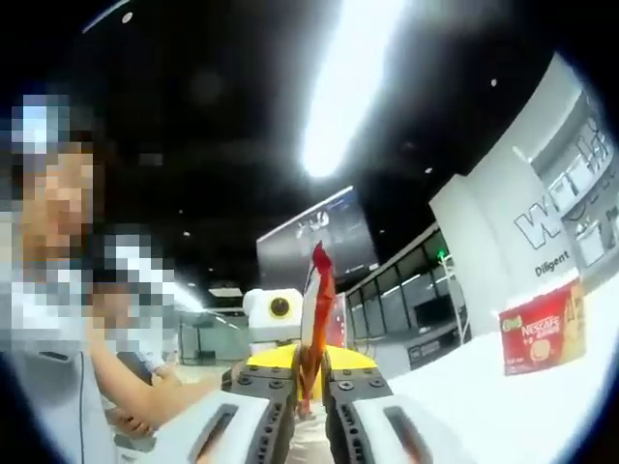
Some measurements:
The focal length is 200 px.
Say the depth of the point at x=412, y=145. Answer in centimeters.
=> 185.5 centimeters
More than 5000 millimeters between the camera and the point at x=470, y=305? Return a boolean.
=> false
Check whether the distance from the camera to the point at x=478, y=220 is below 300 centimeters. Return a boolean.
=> true
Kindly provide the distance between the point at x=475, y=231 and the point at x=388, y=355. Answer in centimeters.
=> 185.5 centimeters
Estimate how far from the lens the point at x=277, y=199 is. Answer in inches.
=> 97.6 inches
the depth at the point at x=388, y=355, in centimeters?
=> 203.3 centimeters
